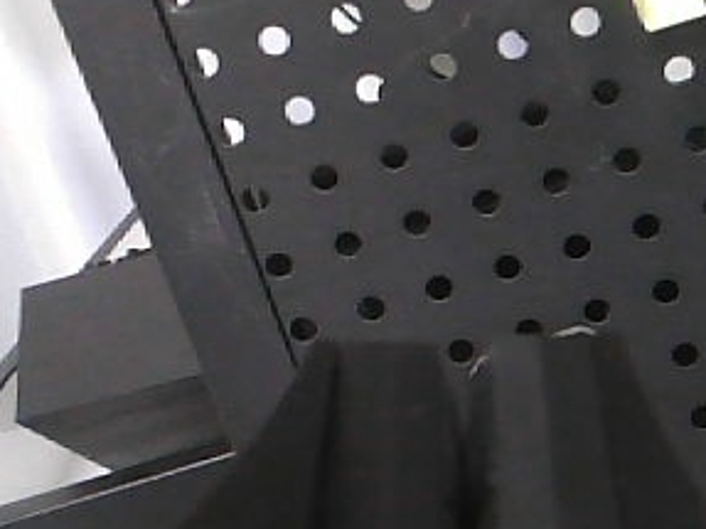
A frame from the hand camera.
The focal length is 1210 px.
Let me know the depth of the point at (x=429, y=397).
1. 99 mm 2. 47 mm
1. 99 mm
How far off is the point at (x=279, y=11) from whoever took this picture?
1. 248 mm 2. 491 mm 3. 125 mm
1. 248 mm
For the point at (x=99, y=370) and the point at (x=549, y=79), whose distance to the camera is larger?
1. the point at (x=549, y=79) 2. the point at (x=99, y=370)
2. the point at (x=99, y=370)
What is the Euclidean distance between the point at (x=99, y=370) and the point at (x=429, y=397)?
1. 117 mm 2. 250 mm 3. 54 mm
2. 250 mm
How distant is the point at (x=421, y=402) from the point at (x=70, y=279)?
1. 271 mm 2. 542 mm
1. 271 mm
Estimate how far from the lens the point at (x=421, y=402) is.
1. 99 mm 2. 182 mm
1. 99 mm
Guess how far the point at (x=70, y=279) is from the lens.
1. 356 mm 2. 650 mm
1. 356 mm
